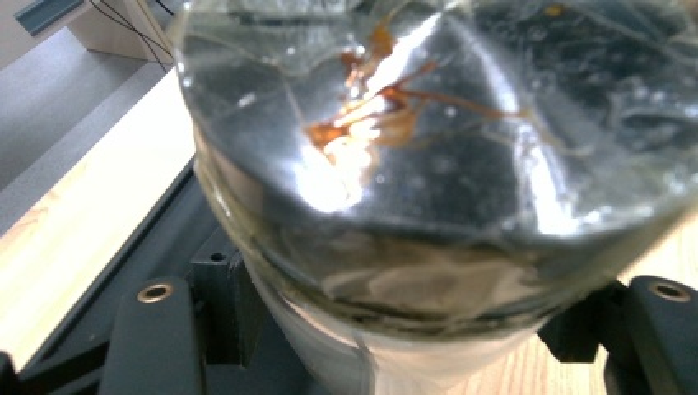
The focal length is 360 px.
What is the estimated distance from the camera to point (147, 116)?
1.165ft

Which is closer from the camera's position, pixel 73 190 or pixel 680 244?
pixel 680 244

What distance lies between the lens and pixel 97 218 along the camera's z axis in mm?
285

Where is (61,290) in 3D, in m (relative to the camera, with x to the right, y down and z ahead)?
(-0.202, 0.065, 0.249)

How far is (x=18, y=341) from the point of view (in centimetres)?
23.0

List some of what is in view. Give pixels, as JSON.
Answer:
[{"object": "jar", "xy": [427, 165]}]

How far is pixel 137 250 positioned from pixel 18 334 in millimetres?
85

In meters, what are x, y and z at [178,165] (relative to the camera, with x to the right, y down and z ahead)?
(-0.149, -0.028, 0.311)

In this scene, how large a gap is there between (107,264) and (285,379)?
0.15 metres

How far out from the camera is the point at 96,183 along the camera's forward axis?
1.010 feet

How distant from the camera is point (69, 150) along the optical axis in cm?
132.1

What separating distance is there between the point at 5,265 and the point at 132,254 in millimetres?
103

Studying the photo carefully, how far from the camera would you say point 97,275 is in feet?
0.80

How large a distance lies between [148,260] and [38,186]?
1347 mm

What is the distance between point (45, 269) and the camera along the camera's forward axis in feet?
0.85

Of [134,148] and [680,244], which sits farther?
[134,148]

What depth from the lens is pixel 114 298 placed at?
236 millimetres
